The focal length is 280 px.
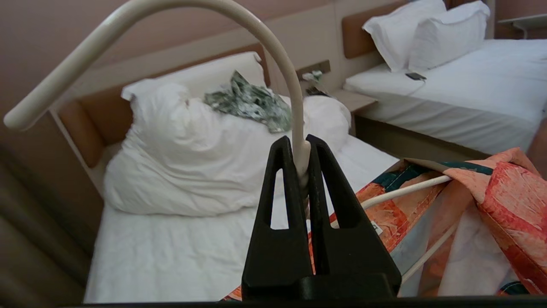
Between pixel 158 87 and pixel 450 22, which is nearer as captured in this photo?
pixel 158 87

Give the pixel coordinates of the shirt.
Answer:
(508, 192)

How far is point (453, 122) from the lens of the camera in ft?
4.783

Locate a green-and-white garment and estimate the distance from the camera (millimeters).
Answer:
[248, 102], 1068 millimeters

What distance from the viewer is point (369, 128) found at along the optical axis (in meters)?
2.050

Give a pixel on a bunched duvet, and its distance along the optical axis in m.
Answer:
[183, 158], 1.007 m

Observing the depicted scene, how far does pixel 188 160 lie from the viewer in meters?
1.007

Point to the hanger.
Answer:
[295,98]

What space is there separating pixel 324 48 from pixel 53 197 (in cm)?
187.2

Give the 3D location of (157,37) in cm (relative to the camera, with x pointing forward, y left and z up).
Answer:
(153.8, 65.0, 68.3)

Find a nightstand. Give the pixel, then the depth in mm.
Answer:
[350,98], 1951 mm

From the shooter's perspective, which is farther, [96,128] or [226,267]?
[96,128]

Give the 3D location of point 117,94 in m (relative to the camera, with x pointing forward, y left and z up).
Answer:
(1.461, 0.828, 0.346)

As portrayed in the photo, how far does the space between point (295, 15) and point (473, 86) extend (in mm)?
1143

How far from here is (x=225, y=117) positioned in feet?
3.387

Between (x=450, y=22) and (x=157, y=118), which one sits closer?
(x=157, y=118)

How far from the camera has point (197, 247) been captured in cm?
91.2

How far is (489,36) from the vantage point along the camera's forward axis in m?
2.244

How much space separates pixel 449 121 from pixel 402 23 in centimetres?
90.1

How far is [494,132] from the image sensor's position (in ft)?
4.267

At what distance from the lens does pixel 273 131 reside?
40.54 inches

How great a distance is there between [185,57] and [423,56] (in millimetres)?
1537
